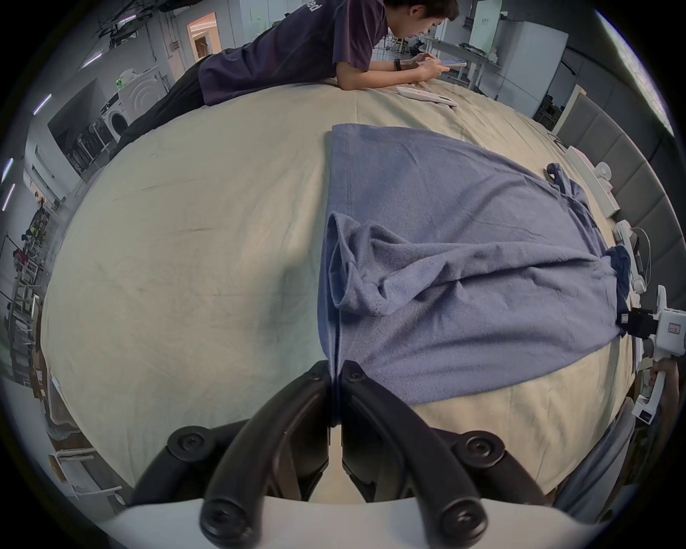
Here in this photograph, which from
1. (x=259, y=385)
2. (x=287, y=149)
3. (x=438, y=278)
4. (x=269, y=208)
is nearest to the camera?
(x=259, y=385)

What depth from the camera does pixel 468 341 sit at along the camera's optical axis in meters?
0.128

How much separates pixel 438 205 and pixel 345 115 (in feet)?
0.622

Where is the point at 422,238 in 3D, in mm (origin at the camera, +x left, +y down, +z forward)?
(-65, -30, 157)

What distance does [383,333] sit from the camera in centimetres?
12.6

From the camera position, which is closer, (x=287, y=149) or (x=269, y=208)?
(x=269, y=208)

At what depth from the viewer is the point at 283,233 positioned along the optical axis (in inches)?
6.01

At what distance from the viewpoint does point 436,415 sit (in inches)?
4.42

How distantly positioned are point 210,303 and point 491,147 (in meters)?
0.428

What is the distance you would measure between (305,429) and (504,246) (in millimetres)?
205

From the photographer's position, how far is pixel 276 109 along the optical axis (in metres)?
0.245

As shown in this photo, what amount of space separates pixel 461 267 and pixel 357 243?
8.3 centimetres

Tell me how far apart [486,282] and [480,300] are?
0.072ft

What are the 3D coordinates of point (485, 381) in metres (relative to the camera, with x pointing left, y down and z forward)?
(-0.110, 0.082, 0.118)

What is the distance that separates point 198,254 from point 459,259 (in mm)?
213

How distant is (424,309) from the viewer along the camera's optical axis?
0.442 ft

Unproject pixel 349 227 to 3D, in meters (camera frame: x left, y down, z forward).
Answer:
(-0.004, -0.034, 0.143)

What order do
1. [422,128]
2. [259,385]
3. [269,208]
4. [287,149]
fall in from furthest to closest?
[422,128], [287,149], [269,208], [259,385]

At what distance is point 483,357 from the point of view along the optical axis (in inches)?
4.92

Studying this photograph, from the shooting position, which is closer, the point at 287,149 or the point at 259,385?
the point at 259,385

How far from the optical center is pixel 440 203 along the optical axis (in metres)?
0.173

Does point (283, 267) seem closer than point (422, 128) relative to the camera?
Yes

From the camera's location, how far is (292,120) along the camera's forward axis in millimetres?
223
